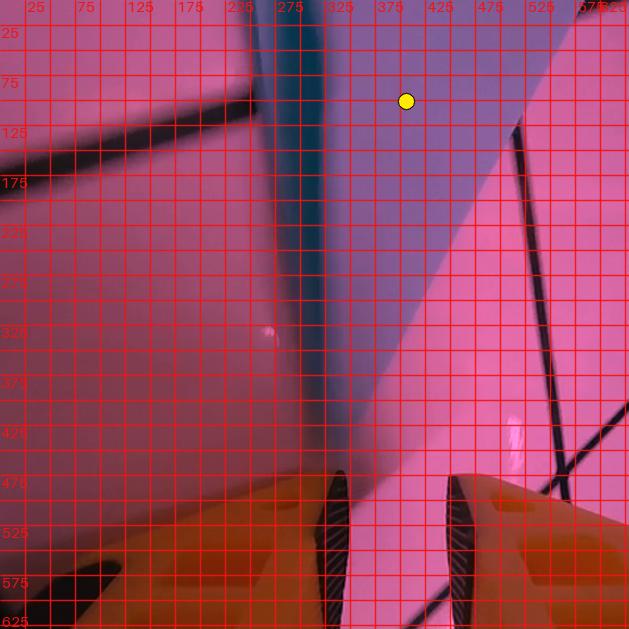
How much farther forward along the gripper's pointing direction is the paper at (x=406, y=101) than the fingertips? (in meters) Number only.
0.025

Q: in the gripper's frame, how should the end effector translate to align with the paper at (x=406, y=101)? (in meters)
0.001 right, 0.057 up

